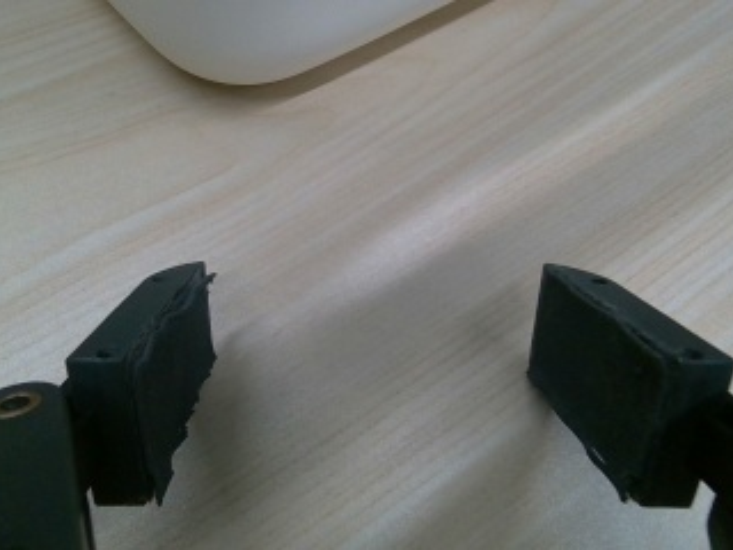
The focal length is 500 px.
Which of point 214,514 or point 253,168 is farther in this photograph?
point 253,168

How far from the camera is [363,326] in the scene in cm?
11.1

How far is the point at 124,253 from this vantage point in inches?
4.56

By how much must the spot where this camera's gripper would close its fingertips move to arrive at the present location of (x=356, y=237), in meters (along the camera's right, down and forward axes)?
(-0.004, -0.017, 0.008)

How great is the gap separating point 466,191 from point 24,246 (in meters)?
0.111

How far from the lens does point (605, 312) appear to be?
0.251 ft

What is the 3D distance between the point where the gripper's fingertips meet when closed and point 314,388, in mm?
23

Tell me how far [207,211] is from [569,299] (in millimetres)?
86

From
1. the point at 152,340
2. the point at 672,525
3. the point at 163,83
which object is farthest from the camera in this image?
the point at 163,83

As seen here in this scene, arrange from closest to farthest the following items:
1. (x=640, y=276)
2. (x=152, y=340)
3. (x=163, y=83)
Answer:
1. (x=152, y=340)
2. (x=640, y=276)
3. (x=163, y=83)

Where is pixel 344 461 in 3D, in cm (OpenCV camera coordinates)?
(-0.4, 3.6, 9.7)

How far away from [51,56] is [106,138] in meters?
0.043

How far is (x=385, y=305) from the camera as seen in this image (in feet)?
0.374

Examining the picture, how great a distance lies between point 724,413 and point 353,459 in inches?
2.37

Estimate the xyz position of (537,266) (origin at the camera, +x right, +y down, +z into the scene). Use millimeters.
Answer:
(40, -2, 122)

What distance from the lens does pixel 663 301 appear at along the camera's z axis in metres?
0.119

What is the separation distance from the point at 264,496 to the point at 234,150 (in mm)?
88

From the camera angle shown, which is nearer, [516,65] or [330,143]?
[330,143]

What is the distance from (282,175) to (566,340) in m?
0.081

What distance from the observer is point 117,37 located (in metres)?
0.154

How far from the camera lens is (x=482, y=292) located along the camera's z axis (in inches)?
4.62

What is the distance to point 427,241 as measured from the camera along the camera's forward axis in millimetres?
123

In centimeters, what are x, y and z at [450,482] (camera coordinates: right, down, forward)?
(1.6, 4.0, 9.7)

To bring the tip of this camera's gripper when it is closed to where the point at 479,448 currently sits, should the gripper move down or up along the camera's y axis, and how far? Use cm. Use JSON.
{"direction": "down", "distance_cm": 2.7}

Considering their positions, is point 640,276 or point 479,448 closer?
point 479,448

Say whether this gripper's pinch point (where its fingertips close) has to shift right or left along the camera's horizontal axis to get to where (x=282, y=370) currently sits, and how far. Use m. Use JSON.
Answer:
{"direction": "left", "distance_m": 0.019}

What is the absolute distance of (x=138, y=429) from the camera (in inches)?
2.44
